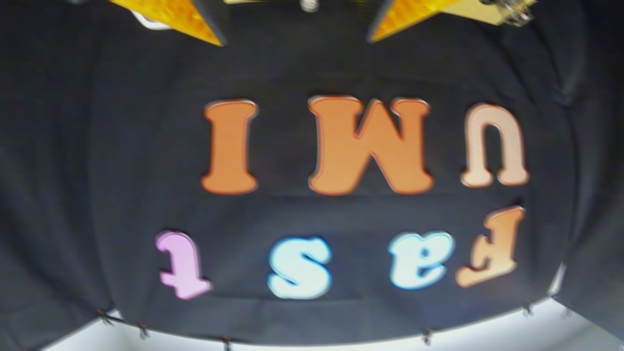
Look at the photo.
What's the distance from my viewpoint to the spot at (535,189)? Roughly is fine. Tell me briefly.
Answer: 787mm from the camera.
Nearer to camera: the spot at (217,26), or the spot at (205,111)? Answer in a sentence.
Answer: The spot at (217,26) is nearer.
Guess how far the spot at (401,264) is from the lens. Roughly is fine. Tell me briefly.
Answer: 834mm, roughly.
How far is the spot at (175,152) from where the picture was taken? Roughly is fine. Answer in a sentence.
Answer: That's 784mm.
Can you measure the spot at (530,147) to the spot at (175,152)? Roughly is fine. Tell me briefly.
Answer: Close to 1192mm.
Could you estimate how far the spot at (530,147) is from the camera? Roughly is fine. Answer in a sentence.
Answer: It's 766mm away.
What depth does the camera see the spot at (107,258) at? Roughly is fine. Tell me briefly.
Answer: 835mm.
